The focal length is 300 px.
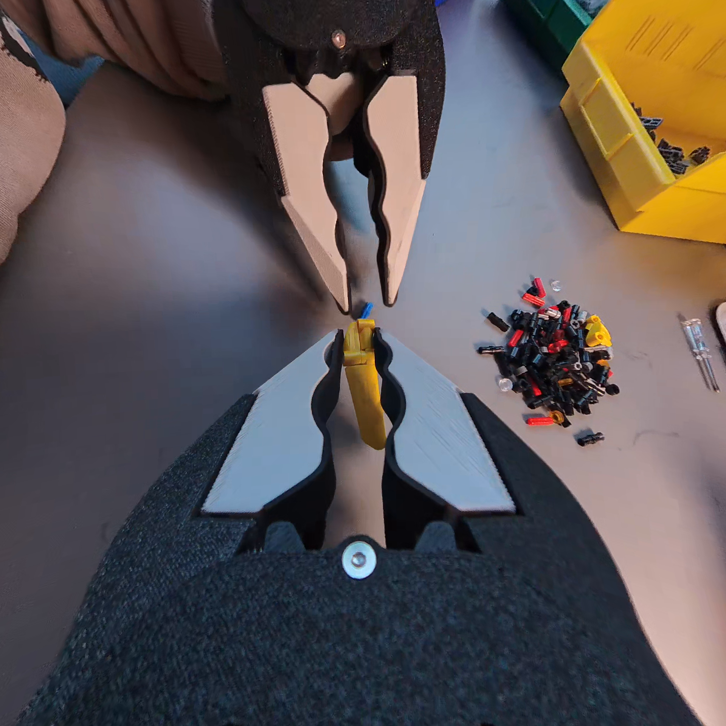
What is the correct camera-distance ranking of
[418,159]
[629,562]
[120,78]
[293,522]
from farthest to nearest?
[120,78] > [629,562] > [418,159] > [293,522]

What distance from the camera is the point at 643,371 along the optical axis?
223 mm

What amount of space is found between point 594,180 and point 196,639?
0.427m

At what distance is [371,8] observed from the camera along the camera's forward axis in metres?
0.122

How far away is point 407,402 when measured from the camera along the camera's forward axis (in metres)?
0.092

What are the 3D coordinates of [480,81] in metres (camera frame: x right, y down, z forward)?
(0.127, -0.304, 0.329)

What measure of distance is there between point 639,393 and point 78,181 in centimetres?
39.2

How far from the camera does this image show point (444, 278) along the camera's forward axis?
0.714 ft

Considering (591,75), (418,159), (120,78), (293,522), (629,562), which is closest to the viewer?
(293,522)

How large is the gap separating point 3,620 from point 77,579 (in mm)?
23

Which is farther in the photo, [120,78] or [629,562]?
[120,78]

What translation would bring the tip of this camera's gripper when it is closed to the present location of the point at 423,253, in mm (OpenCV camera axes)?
(44, -65, 69)

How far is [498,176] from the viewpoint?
0.274 metres

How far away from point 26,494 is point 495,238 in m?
0.313

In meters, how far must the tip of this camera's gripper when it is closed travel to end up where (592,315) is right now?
0.187

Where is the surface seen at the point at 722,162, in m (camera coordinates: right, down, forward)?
(0.245, -0.137, 0.208)

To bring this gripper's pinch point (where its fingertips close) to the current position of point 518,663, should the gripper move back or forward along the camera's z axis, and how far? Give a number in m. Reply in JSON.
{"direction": "back", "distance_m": 0.112}

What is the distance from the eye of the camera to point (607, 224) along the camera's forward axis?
282 millimetres

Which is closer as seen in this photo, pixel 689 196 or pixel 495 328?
pixel 495 328

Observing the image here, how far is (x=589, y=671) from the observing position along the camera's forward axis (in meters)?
0.040

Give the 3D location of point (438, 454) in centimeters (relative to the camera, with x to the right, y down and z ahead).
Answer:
(1.9, 2.3, 7.5)

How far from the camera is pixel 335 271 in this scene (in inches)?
6.20

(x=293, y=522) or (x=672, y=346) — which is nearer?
(x=293, y=522)

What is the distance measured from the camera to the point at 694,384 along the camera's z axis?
22.9cm

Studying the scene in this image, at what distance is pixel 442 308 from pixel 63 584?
0.228 meters

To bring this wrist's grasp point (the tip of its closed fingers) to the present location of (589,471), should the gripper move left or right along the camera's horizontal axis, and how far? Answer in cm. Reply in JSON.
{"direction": "right", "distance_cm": 13.7}

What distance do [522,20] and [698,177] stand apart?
1.165 ft
